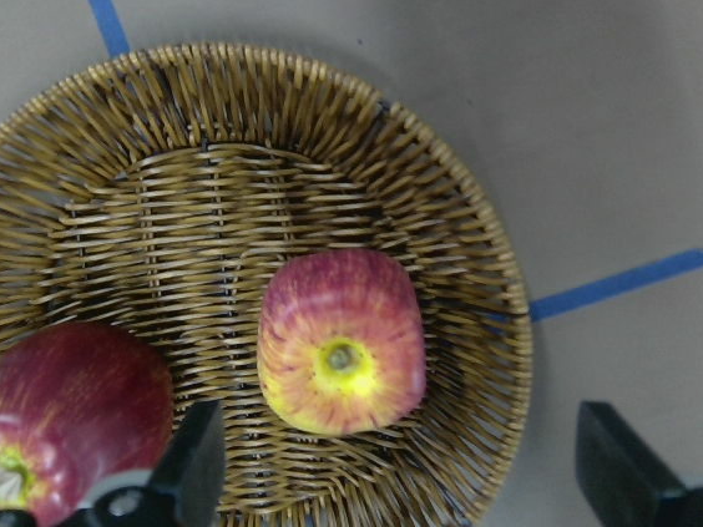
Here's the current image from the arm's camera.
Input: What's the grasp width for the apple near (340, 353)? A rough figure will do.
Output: 6 cm
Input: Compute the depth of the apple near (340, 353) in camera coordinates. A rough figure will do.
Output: 22 cm
